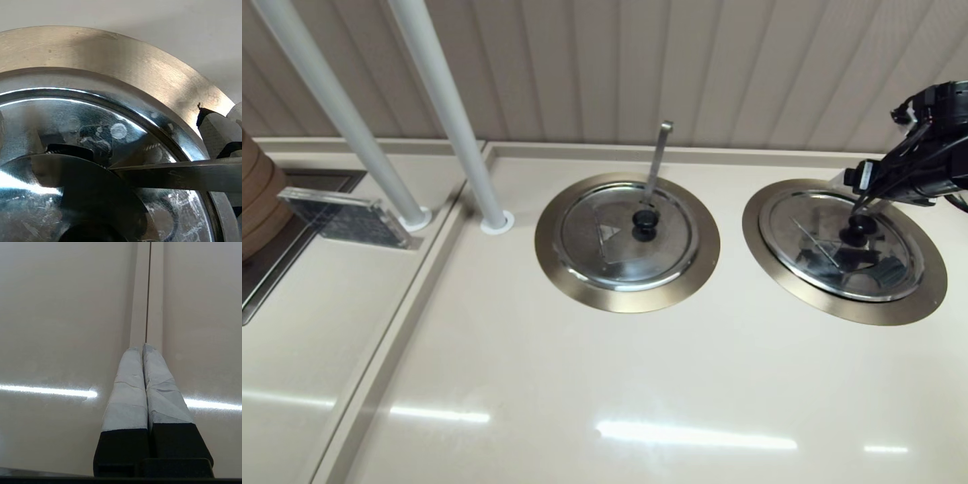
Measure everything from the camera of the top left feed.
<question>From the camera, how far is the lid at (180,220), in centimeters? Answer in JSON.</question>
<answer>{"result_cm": 12.0}</answer>
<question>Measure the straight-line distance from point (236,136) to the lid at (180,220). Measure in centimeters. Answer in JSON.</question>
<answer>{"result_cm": 5.2}</answer>
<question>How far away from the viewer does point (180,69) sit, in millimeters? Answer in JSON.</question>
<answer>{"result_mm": 159}</answer>
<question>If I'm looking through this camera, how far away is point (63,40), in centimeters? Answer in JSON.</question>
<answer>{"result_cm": 15.4}</answer>
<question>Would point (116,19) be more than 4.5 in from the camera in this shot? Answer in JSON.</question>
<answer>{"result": true}</answer>
